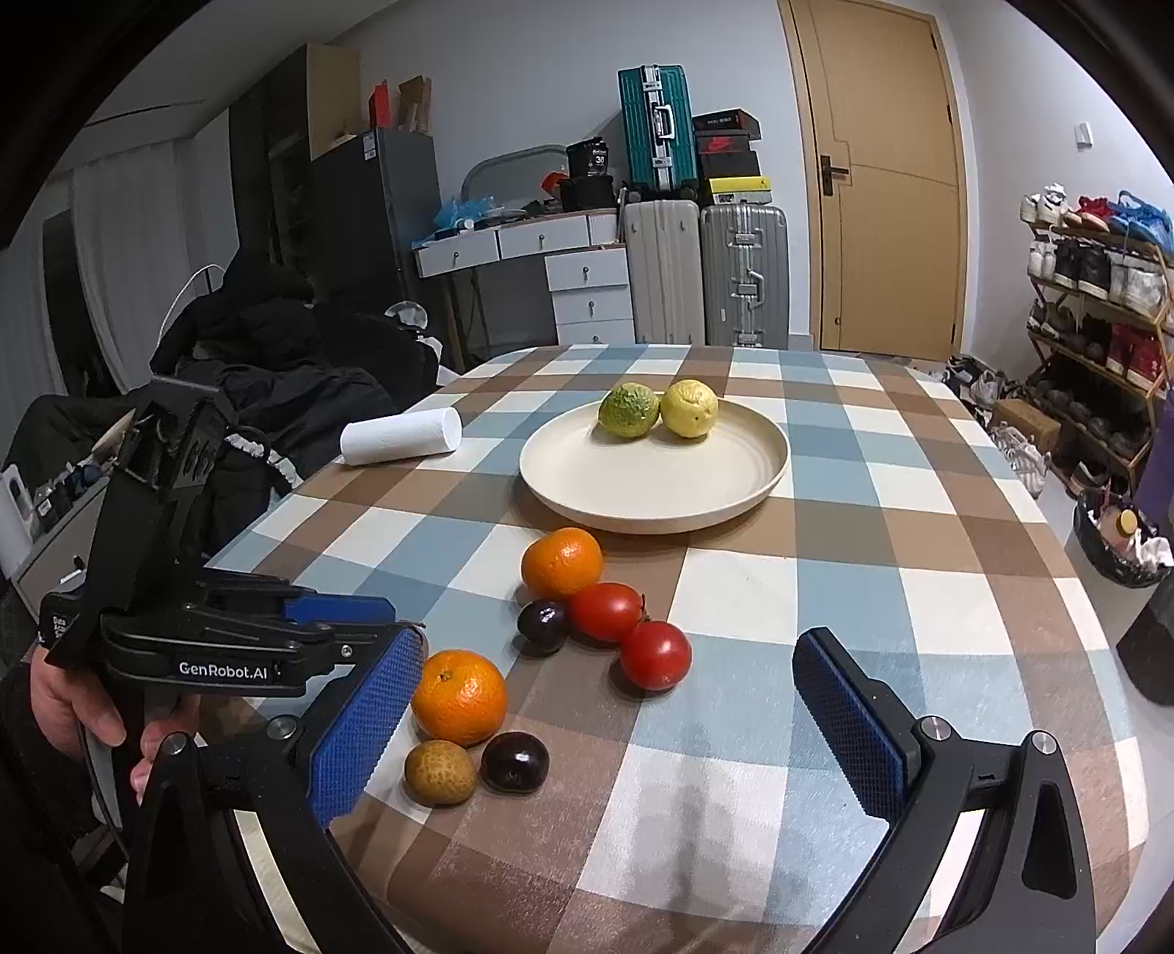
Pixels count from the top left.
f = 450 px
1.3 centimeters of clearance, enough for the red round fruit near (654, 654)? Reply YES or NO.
NO

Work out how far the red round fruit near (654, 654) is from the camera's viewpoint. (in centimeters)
~18 centimeters

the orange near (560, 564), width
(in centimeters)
~4 centimeters

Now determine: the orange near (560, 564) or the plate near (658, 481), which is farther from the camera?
the plate

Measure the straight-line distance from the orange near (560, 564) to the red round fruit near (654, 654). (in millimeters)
~66 millimeters

